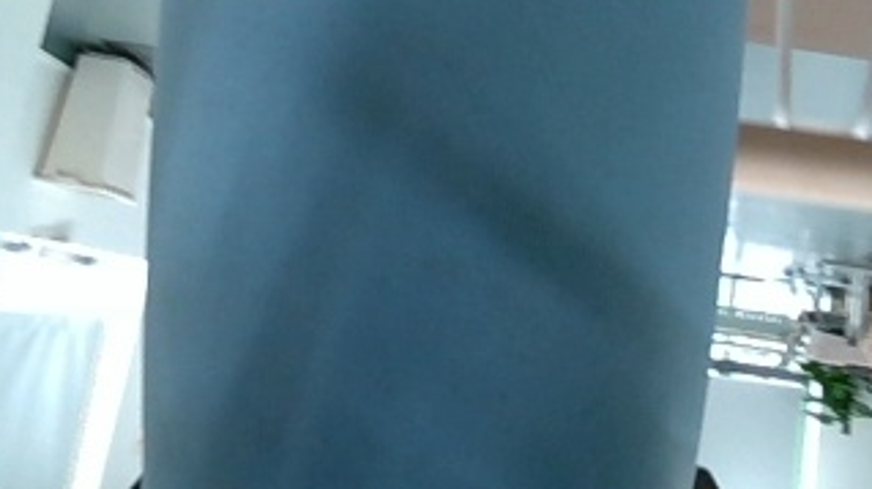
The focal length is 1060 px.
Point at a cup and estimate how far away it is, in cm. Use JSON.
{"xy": [433, 315], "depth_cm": 10.1}
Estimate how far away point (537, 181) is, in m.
0.10
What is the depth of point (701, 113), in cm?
11.6
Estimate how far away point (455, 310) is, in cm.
10.1
